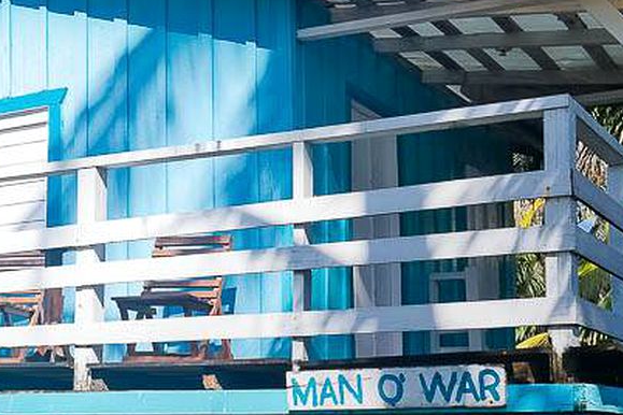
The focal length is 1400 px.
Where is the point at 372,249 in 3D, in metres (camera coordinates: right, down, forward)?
(0.31, 0.22, 7.12)

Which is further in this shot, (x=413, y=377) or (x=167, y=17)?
(x=167, y=17)

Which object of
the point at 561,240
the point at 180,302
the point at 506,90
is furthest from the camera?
the point at 506,90

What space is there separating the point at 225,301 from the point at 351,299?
96cm

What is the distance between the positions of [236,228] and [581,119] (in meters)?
1.85

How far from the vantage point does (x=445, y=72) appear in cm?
1178

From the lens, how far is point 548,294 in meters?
6.53

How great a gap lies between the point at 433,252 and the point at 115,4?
428 cm

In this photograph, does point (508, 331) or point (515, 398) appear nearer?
point (515, 398)

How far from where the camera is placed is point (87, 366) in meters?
8.00

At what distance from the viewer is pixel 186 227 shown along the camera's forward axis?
7742mm

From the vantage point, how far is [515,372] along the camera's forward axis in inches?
268

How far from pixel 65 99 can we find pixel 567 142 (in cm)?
485

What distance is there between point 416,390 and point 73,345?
7.67 feet

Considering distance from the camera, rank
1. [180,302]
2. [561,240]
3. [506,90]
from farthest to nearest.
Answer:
[506,90] → [180,302] → [561,240]

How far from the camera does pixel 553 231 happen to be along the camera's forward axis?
648 centimetres

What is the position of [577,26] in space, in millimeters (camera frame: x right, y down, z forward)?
(1921, -1309, 10550)

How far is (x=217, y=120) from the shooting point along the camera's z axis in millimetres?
9713

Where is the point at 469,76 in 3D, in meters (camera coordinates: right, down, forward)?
(1.31, -1.08, 11.97)

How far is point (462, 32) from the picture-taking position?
10659mm

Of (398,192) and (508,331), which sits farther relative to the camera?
(508,331)

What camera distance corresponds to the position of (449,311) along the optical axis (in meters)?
6.72

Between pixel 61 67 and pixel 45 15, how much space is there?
0.43 m
